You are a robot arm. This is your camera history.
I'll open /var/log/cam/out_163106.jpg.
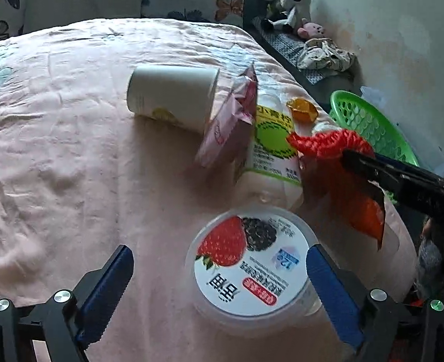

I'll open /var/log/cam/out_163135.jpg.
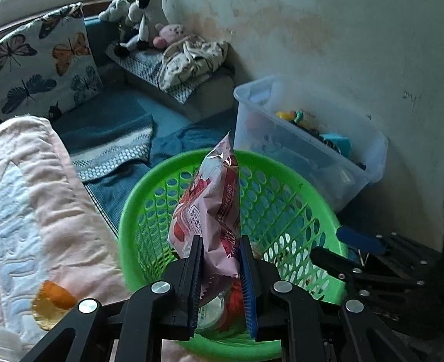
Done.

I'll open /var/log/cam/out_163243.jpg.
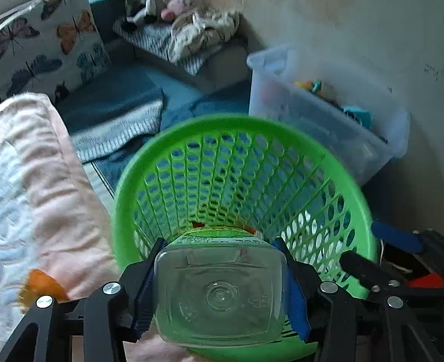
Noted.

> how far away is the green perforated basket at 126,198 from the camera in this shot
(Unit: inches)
About 7.9 inches
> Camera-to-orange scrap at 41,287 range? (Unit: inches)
About 5.0 inches
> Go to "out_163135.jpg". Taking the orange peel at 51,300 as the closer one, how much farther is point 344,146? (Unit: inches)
About 21.1 inches
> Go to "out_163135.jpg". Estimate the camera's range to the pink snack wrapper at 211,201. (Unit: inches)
About 5.0 inches
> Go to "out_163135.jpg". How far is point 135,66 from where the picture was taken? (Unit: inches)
About 38.1 inches
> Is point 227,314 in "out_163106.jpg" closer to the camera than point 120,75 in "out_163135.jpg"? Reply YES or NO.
YES
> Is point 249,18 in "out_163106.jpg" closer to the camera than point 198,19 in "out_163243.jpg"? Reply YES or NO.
NO
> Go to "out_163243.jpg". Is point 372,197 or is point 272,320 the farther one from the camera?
Point 372,197
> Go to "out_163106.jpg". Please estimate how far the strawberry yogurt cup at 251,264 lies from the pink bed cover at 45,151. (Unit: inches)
About 8.2 inches
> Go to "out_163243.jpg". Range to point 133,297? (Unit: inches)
About 2.9 inches
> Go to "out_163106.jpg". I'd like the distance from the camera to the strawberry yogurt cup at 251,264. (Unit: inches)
About 5.5 inches
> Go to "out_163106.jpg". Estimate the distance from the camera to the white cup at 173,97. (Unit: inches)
About 8.1 inches
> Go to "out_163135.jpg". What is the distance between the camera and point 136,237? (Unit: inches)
About 9.1 inches
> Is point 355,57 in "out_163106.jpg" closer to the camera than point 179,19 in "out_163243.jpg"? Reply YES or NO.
NO
